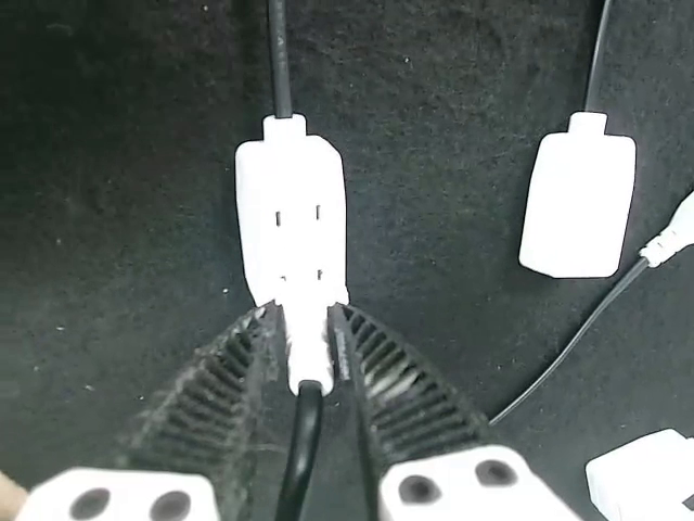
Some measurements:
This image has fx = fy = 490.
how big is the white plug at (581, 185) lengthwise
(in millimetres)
57 mm

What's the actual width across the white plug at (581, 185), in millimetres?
34 mm

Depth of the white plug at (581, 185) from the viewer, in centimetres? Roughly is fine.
17 cm

